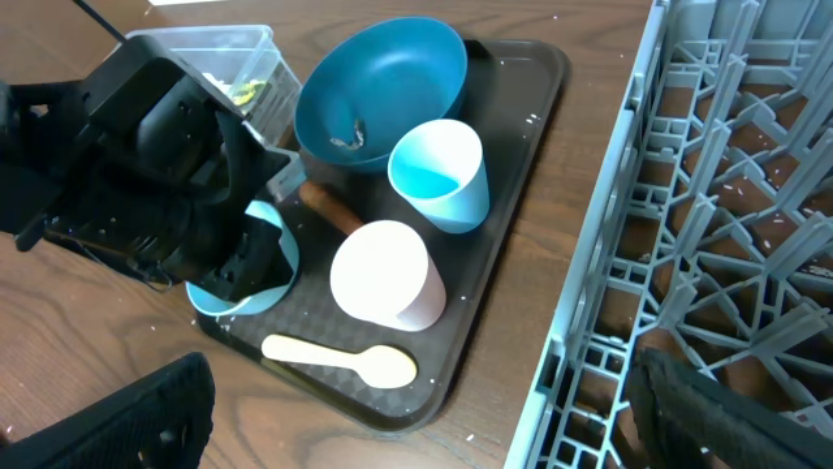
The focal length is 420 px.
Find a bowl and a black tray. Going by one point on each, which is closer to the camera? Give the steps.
Bowl: pixel (383, 86), depth ~ 50.6 cm
Black tray: pixel (516, 67), depth ~ 45.0 cm
Comparison: 45.0 < 50.6
Closer: black tray
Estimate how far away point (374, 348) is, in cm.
36.5
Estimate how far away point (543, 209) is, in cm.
37.4
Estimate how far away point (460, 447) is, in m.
0.32
